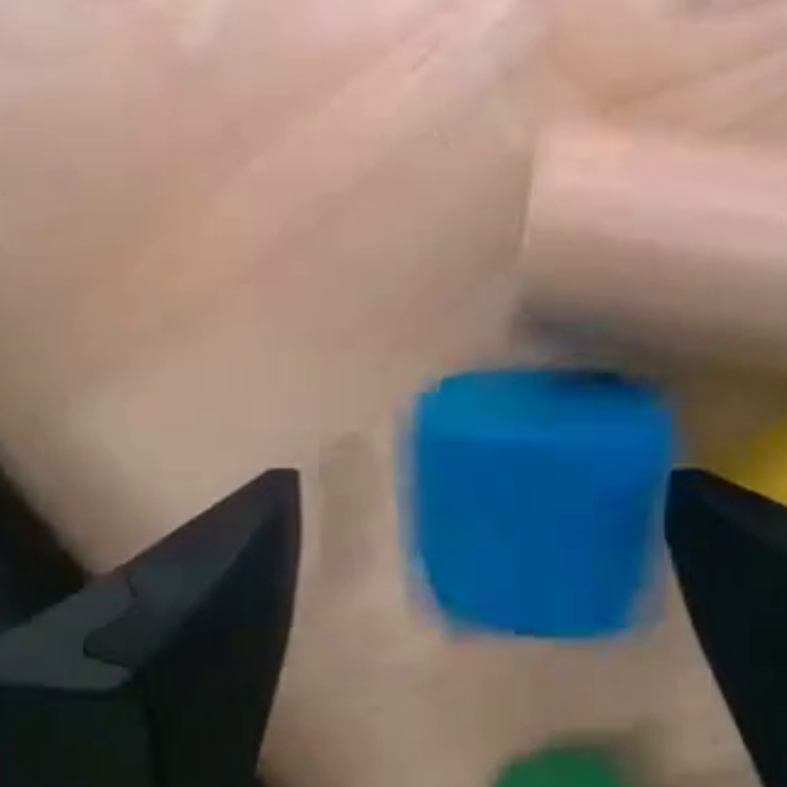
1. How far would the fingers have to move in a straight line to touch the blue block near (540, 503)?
about 1.0 centimetres
